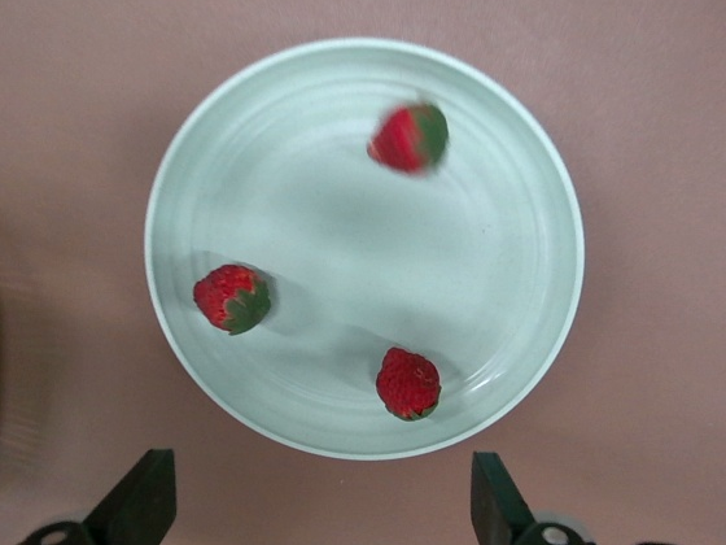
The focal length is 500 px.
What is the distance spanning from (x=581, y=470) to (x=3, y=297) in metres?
0.335

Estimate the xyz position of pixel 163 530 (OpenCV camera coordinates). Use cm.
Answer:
(-5.7, 7.4, 14.3)

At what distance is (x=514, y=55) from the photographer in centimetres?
22.2

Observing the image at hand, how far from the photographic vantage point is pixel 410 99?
0.221 m

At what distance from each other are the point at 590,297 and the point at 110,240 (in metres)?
0.247

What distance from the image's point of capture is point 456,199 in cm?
23.8

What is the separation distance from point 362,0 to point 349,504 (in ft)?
0.887

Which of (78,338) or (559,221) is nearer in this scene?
(559,221)

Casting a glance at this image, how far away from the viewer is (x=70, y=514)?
0.312 meters

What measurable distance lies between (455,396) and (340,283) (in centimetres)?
8.4

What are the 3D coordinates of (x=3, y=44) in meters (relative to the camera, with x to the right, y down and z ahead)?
(-0.168, -0.106, 0.230)

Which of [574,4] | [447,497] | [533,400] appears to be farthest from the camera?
[447,497]

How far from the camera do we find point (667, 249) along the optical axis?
0.244m

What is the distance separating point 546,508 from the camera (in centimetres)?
29.4

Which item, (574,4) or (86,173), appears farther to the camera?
(86,173)

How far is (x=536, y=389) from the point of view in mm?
270

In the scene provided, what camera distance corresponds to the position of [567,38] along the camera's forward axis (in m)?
0.219

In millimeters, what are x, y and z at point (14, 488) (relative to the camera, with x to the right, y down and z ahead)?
(-218, 135, 309)

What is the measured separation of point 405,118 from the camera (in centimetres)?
21.7

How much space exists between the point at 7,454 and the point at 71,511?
0.053 metres

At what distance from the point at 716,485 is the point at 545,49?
25.6 centimetres

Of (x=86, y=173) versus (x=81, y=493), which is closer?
(x=86, y=173)

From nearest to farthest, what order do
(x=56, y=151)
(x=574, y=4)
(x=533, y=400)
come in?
(x=574, y=4) < (x=56, y=151) < (x=533, y=400)
